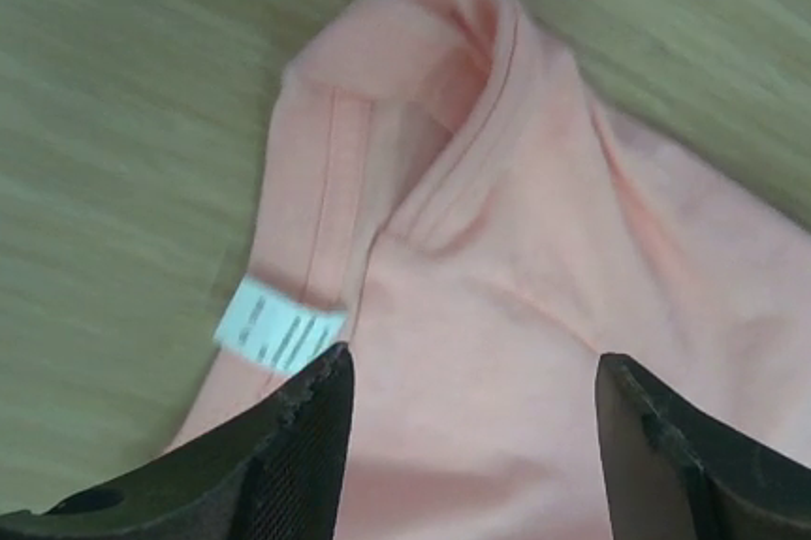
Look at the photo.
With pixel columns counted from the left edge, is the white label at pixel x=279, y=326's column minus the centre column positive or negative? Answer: Negative
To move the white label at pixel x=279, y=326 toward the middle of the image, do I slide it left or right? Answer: Right
